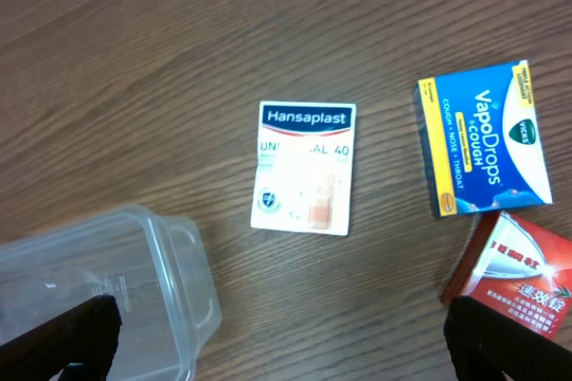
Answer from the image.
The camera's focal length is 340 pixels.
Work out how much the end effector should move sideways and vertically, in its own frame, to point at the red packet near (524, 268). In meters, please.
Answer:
It's 0.184 m right and 0.088 m down in the gripper's frame.
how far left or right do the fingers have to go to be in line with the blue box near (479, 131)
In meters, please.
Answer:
Just about 0.155 m right.
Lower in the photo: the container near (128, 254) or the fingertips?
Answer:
In the photo, the fingertips appear lower than the container near (128, 254).
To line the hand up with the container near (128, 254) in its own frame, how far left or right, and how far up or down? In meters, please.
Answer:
In gripper coordinates, pointing the fingers straight at the container near (128, 254) calls for a shift of 0.149 m left and 0.129 m down.
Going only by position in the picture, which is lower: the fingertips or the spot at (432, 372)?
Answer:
In the picture, the spot at (432, 372) appears lower than the fingertips.
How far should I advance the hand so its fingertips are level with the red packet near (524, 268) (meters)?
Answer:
It's 0.136 m.
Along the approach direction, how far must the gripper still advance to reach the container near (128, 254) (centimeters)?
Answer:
Something like 21.0 cm.
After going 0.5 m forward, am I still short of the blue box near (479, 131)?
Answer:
No
